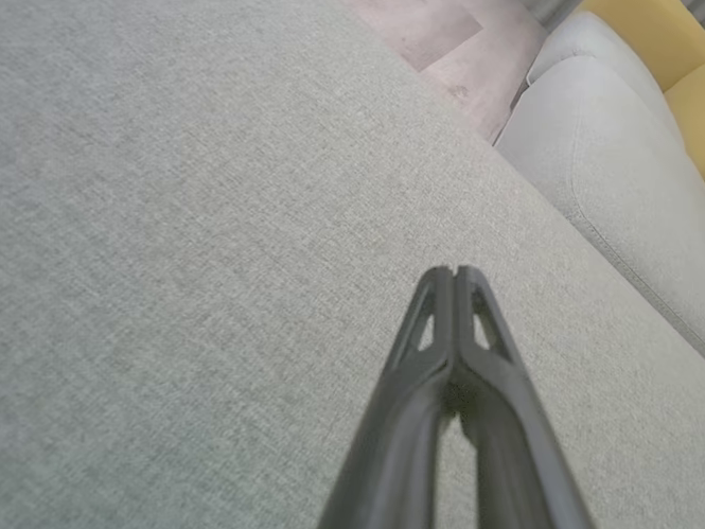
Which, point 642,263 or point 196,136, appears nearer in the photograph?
point 196,136

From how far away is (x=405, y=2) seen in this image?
1.67 m

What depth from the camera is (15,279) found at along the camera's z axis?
0.15 m

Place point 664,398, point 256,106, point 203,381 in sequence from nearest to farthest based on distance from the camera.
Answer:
point 203,381 < point 256,106 < point 664,398

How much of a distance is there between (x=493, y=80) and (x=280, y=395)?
1872 millimetres

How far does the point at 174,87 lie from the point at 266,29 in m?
0.10

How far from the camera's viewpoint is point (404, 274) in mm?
230

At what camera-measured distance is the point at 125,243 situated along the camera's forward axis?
17.2 cm

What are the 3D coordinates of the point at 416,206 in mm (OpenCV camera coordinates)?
(33, -30, 268)

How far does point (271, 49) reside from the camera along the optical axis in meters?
0.29

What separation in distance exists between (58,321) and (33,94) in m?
0.09

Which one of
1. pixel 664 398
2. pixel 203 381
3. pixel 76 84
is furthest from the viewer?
pixel 664 398

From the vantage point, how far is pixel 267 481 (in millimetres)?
153

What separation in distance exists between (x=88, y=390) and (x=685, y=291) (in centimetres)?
66.1

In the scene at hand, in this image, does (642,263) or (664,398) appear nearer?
(664,398)

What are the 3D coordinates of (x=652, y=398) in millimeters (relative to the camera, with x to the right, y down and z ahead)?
(183, 83, 293)

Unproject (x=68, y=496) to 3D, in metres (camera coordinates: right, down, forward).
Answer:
(-0.064, 0.053, 0.132)

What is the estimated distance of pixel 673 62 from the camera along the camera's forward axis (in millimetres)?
2276

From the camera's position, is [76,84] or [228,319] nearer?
[228,319]

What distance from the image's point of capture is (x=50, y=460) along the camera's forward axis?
0.13 meters

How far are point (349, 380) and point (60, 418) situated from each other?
82 mm

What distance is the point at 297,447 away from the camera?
0.532 feet

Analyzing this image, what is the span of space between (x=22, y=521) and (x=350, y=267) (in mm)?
126
